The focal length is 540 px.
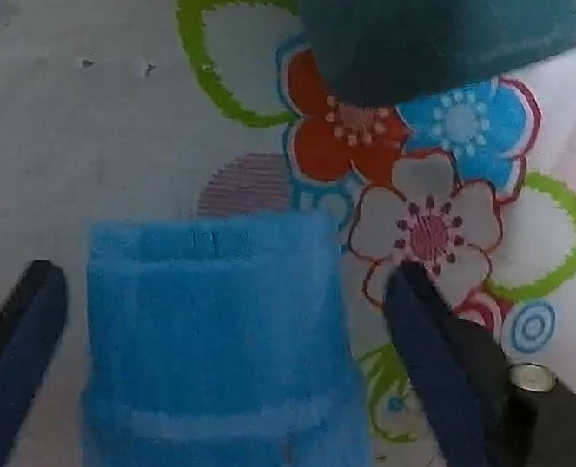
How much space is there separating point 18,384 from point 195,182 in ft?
0.228

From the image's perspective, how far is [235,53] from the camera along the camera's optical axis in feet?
0.427

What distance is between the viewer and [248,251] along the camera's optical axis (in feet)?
0.295

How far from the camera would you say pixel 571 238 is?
0.140 m

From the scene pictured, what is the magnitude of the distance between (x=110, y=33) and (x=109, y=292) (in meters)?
0.075

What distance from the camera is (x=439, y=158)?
0.446ft

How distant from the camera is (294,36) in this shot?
12.9cm

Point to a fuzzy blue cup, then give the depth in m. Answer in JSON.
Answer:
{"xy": [224, 396], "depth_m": 0.088}

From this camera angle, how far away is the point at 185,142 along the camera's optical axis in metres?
0.135

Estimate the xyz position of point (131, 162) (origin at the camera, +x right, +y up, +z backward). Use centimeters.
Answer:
(-4.1, 1.8, -13.6)

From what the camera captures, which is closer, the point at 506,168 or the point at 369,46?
the point at 369,46

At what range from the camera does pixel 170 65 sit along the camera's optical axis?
0.131 m

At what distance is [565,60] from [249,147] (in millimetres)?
92

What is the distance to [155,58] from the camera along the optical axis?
130 mm

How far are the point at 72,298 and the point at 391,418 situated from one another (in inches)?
3.92

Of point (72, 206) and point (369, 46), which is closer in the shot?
point (369, 46)

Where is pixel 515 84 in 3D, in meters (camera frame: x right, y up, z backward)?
(0.063, 0.037, -0.132)
